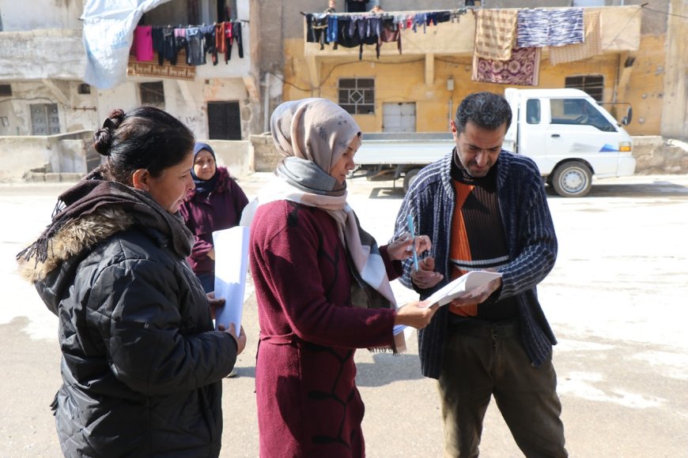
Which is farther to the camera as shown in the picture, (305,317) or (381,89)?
(381,89)

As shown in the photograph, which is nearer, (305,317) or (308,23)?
(305,317)

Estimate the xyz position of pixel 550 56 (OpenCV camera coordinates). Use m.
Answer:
(5.90, -4.93, 16.72)

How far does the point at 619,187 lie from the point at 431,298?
1311 cm

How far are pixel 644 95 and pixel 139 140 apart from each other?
1906cm

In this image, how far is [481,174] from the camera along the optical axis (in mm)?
2375

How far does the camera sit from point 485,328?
2.35 m

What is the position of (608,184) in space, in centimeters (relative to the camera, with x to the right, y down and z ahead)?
(627, -106, 1389)

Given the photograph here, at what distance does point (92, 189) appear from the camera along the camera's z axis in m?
1.63

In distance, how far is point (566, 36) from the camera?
16062 mm

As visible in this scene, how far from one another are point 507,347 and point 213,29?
1709cm

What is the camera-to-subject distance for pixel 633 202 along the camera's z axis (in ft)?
36.1

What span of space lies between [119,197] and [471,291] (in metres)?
1.18

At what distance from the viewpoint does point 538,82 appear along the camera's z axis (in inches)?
707

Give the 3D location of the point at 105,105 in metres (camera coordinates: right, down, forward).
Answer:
(-8.73, -4.53, 21.47)

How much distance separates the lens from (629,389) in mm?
3734

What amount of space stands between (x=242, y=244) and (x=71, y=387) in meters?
0.69

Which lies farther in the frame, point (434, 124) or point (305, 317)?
point (434, 124)

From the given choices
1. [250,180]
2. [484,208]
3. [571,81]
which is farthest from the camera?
[571,81]

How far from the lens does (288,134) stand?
1832 millimetres

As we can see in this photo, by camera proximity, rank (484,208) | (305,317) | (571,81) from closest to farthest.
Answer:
(305,317) < (484,208) < (571,81)

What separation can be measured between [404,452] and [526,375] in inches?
41.6

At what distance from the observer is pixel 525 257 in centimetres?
223
